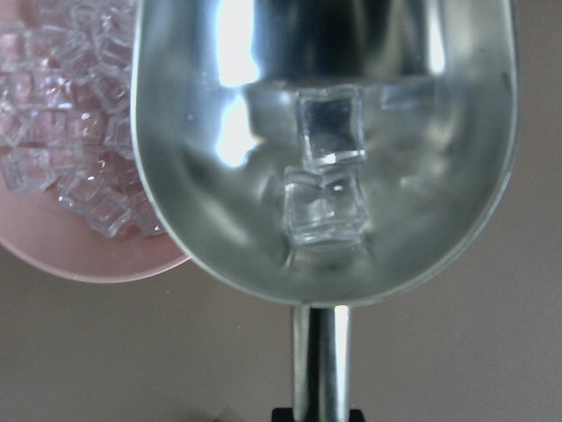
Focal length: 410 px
distance pixel (302, 407) to pixel (112, 218) (inches): 7
which farther pixel (112, 218) vs pixel (316, 389): pixel (112, 218)
estimated 3D distance, pixel (97, 348) to pixel (316, 389) (inches): 11
pixel (97, 348) vs pixel (354, 169) depth delta (inches): 9
pixel (302, 407) camera depth (inches): 5
range to pixel (500, 394) (inches): 11
distance pixel (500, 394) to pixel (413, 298) (inches): 4
